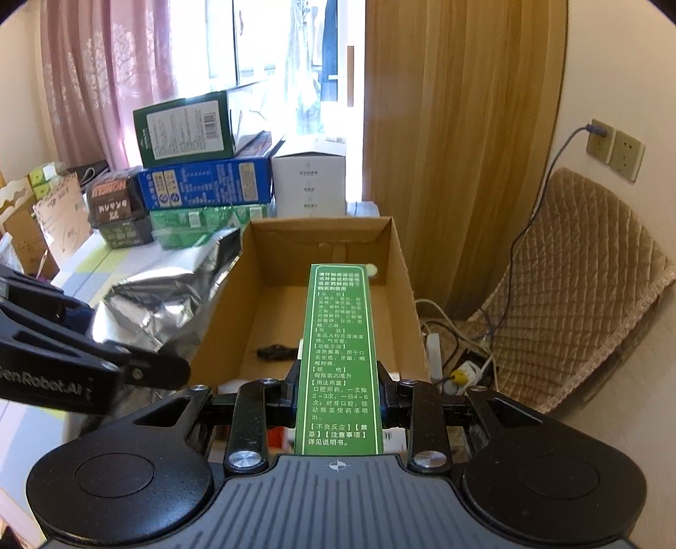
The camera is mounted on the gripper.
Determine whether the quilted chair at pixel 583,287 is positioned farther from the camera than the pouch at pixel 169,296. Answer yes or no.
yes
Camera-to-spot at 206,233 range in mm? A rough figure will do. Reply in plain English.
The distance between the camera and the spot at 206,233 comes out to 590 mm.
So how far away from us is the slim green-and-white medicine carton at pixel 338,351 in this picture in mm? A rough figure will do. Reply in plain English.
The depth of the slim green-and-white medicine carton at pixel 338,351 is 111 mm.
